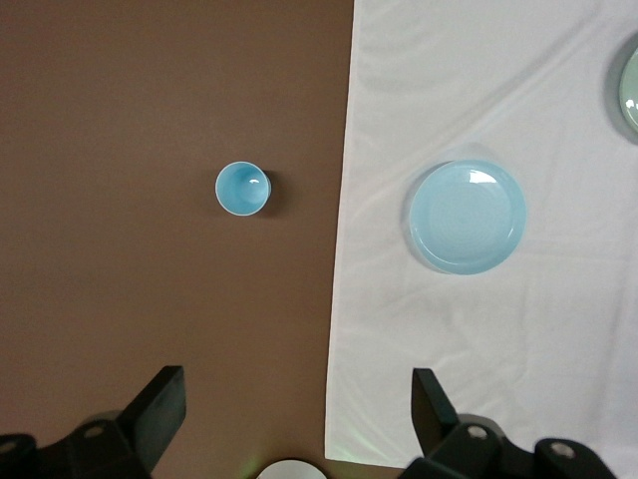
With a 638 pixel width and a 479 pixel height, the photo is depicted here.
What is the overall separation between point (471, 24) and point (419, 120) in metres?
0.157

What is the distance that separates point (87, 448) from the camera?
0.320 feet

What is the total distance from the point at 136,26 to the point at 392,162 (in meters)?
0.451

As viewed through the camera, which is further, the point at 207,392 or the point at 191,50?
the point at 207,392

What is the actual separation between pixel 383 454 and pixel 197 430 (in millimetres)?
340

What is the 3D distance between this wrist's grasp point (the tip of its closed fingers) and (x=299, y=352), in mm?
522

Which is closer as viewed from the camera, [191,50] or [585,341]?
[191,50]

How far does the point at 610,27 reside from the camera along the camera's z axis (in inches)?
22.47

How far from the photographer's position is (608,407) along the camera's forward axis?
0.666 metres

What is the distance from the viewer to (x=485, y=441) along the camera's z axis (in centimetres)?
10.0

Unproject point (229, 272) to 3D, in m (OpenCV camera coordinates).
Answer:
(-0.156, 0.049, 0.651)

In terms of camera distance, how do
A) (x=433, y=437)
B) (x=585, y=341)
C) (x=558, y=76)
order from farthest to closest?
(x=585, y=341) → (x=558, y=76) → (x=433, y=437)

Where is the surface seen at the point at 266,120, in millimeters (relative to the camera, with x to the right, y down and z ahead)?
(-88, -195, 610)

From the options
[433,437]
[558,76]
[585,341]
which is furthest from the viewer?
[585,341]

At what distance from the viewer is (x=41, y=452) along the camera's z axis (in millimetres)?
103

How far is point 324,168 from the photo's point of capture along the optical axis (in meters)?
0.618

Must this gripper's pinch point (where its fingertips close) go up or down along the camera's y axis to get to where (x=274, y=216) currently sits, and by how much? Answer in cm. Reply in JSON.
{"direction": "up", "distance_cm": 10.8}

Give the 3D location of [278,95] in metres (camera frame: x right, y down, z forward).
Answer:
(-0.068, -0.232, 0.603)

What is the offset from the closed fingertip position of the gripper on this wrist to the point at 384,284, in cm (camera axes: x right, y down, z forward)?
(11.4, 0.6, 48.1)

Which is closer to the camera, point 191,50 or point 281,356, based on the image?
point 191,50

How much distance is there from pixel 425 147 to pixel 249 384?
501 mm

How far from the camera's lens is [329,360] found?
26.38 inches

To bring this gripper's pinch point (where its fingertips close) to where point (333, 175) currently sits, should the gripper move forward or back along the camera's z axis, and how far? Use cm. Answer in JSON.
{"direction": "forward", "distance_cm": 45.5}

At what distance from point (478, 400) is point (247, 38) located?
0.711m

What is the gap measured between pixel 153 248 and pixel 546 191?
651 millimetres

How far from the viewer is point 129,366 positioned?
684 mm

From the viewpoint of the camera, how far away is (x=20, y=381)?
69.3 centimetres
